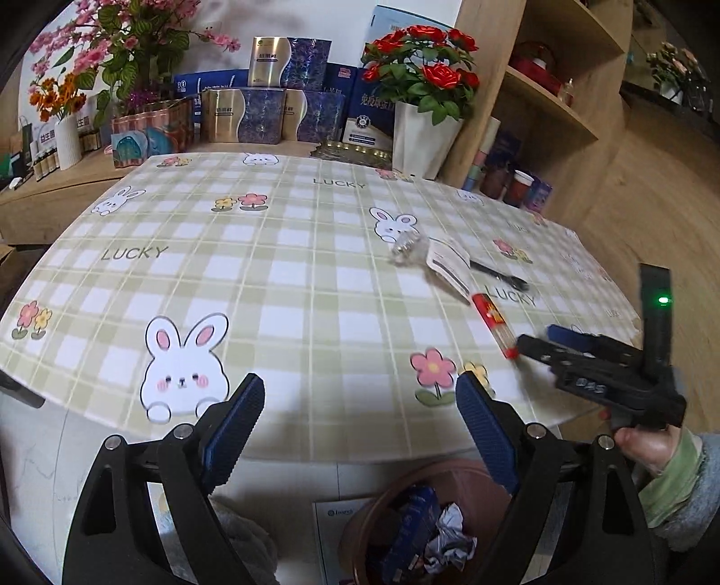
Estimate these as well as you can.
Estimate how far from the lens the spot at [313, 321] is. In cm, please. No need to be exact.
23cm

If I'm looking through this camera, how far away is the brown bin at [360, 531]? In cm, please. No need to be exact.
23cm

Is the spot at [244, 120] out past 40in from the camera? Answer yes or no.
no

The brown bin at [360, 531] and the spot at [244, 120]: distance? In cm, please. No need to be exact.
90cm

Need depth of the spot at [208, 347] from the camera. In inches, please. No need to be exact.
7in

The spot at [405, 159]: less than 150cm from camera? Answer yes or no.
yes

